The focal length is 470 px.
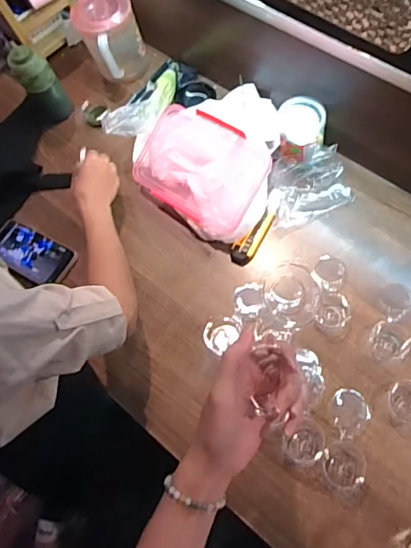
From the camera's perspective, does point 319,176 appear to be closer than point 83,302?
No

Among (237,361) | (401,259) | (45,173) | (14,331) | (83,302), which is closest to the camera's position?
(237,361)

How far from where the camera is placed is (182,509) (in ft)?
1.442

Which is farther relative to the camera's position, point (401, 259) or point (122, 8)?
point (122, 8)

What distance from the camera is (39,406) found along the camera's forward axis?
26.50 inches

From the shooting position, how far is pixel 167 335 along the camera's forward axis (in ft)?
2.646

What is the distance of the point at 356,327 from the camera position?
753 mm

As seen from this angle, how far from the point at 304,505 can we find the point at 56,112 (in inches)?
33.54

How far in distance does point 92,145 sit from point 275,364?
70.3cm

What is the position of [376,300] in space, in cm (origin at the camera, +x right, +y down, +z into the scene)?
(28.9, 4.2, 76.0)

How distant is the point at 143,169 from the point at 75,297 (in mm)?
395

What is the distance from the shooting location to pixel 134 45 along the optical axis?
0.961 m

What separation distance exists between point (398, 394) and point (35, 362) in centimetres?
50.6

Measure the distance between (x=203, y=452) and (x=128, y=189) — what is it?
0.596 m

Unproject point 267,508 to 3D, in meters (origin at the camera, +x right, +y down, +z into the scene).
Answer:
(0.093, 0.320, 0.692)

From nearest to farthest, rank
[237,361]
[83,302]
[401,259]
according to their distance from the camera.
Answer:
[237,361], [83,302], [401,259]

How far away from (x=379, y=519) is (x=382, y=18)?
0.653 m

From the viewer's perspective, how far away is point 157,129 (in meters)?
0.884

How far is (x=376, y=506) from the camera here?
0.667 m

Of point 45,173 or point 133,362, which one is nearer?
point 133,362

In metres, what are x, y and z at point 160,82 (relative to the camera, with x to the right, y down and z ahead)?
(-0.091, -0.402, 0.945)

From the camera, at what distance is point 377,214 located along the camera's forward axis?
80.8 centimetres

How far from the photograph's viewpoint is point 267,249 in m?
0.821
